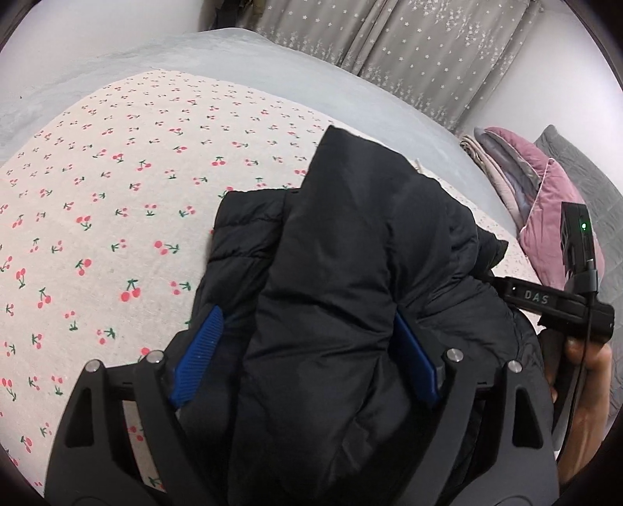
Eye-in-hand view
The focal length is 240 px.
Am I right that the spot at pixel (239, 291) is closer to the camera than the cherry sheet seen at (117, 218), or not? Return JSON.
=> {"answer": true}
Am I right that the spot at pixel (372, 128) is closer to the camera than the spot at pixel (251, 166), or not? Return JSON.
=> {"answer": false}
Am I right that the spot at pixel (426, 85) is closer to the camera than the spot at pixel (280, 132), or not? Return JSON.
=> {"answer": false}
